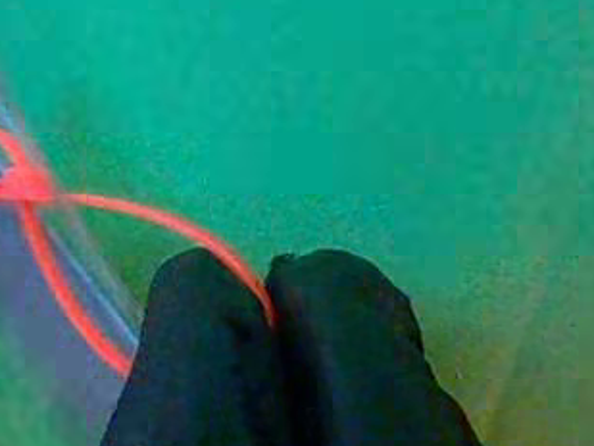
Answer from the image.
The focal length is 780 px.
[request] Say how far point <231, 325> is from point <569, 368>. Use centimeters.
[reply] That's roughly 5.6 centimeters.
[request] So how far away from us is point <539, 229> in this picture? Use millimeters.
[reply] Roughly 104 millimeters.
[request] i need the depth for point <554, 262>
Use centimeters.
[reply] About 10.4 centimeters from the camera.
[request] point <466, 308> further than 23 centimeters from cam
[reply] No
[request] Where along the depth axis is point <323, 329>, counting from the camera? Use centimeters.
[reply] It's about 7.7 centimeters away.
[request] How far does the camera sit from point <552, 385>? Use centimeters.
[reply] Around 11.1 centimeters.
